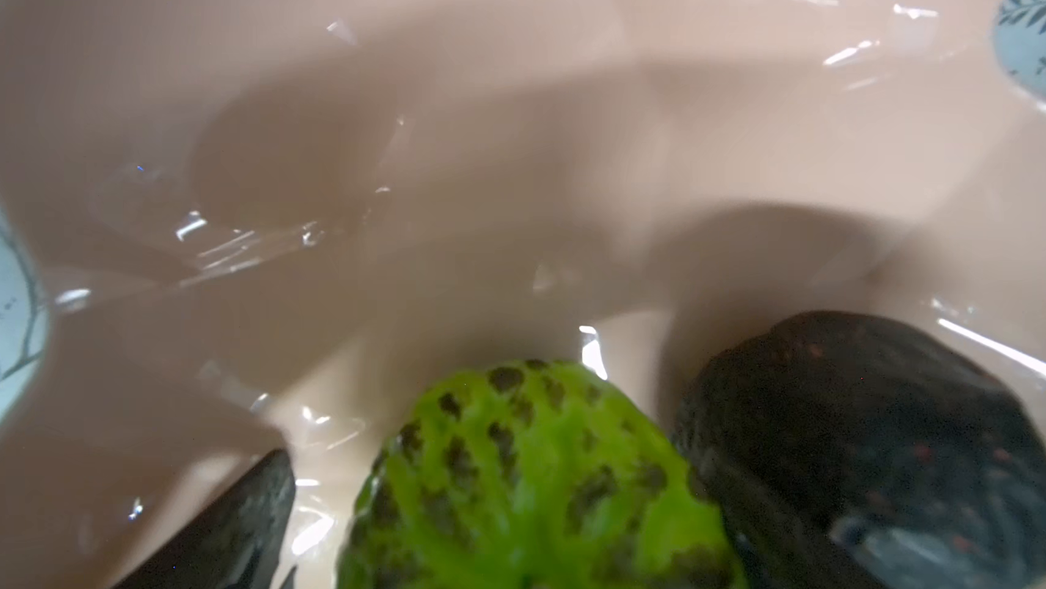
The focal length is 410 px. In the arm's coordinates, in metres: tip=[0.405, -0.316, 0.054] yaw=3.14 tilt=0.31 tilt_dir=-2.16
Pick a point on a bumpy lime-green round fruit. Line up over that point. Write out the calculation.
Bumpy lime-green round fruit: pixel (530, 493)
Going straight down, the gripper lands at: (475, 388)
Offset right in the image ≈ 0.001 m
Offset up in the image ≈ 0.017 m, after correcting for the viewing angle (in raw pixels, the point is below the landing spot)
Image right, in the arm's axes = (cos(yaw), sin(yaw)) = (cos(3.14), sin(3.14)) = (-1.000, 0.002)
Image up, in the arm's axes = (-sin(yaw), cos(yaw)) = (-0.002, -1.000)
Move = offset right * image right + offset up * image up = 0.001 * (-1.000, 0.002) + 0.017 * (-0.002, -1.000) = (-0.001, -0.017) m
Target = tip + move = (0.405, -0.316) + (-0.001, -0.017) = (0.404, -0.333) m
Distance to move = sqrt((-0.001)^2 + (-0.017)^2) = 0.017 m
Lined up before moving (within 0.02 m)? 0.017 < 0.02, so yes
